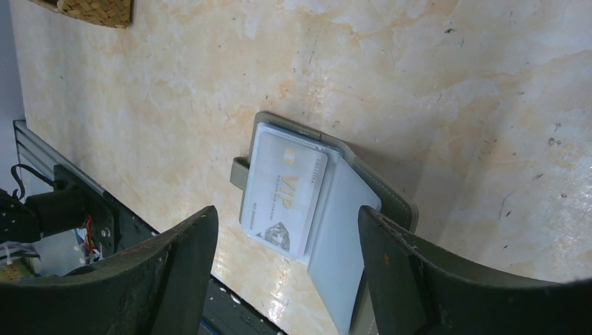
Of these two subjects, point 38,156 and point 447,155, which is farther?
point 38,156

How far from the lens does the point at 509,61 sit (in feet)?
0.474

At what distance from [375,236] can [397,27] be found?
0.121 m

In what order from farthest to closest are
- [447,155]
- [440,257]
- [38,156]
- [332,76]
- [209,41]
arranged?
[38,156] > [209,41] > [332,76] > [447,155] > [440,257]

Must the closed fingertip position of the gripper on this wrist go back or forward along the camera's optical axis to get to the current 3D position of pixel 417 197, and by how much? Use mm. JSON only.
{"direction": "forward", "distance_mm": 34}

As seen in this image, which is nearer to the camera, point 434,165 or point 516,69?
point 516,69

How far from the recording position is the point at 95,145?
16.60 inches

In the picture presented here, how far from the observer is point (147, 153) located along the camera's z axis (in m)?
0.347

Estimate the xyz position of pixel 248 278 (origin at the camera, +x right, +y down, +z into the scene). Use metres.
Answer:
(-0.046, 0.104, 0.289)

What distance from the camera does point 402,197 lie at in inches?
5.52

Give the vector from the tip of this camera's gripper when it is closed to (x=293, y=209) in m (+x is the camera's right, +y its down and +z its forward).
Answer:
(0.002, 0.008, 0.072)

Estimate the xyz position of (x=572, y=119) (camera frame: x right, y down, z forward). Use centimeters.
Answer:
(12.6, -2.3, 13.6)

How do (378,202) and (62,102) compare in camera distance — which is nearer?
(378,202)

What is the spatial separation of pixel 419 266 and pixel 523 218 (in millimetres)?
112

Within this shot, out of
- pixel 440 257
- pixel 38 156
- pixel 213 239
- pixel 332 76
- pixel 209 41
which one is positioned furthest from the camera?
pixel 38 156

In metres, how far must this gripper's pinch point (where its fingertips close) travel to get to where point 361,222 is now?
0.036

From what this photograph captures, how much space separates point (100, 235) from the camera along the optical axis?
0.444m

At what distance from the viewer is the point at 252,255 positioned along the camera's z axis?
27.9cm

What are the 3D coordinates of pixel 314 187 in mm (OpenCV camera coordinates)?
(13, 12, 208)

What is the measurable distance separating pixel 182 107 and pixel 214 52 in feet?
0.227

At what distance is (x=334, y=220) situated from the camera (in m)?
0.192

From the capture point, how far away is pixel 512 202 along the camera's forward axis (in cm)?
15.5

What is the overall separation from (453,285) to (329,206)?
13.8 centimetres

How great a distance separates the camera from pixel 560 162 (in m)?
0.141

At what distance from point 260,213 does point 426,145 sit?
0.431ft

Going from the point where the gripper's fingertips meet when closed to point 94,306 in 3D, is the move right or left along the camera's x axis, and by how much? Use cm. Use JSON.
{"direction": "left", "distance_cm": 3.4}

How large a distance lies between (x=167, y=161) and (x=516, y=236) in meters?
0.311
